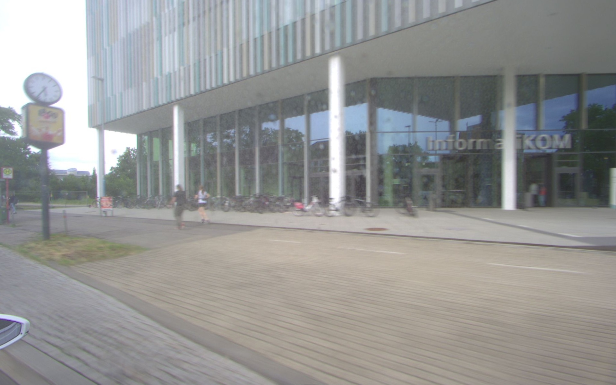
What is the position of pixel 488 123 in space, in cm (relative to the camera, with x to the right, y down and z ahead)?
(1158, -466, 2029)

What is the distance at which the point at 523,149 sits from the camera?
63.6 feet

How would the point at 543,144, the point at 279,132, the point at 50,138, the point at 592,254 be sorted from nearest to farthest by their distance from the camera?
1. the point at 592,254
2. the point at 50,138
3. the point at 543,144
4. the point at 279,132

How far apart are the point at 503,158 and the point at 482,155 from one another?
265 centimetres

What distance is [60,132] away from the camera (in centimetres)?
1066

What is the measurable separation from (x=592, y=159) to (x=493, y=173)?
44865 millimetres

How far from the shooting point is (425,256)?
6600 mm

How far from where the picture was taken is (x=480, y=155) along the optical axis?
2067 cm

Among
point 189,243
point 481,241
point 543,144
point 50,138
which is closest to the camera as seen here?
point 481,241

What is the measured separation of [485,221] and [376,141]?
8766 millimetres

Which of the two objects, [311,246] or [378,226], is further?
[378,226]

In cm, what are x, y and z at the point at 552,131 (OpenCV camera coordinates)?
(1478, -392, 1908)

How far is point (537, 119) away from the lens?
63.5 ft

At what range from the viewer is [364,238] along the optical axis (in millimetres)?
8990

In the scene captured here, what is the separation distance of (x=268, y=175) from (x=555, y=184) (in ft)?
175

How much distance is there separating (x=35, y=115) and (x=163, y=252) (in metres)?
6.27

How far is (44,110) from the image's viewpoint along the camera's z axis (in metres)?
10.3

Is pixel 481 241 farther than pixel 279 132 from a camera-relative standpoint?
No

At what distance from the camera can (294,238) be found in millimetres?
9142

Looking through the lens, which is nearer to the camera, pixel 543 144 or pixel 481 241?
pixel 481 241

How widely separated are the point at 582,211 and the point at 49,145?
77.7ft

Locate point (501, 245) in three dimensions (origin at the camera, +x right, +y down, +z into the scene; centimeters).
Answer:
(465, 109, 757)

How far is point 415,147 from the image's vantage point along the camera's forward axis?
19499 millimetres
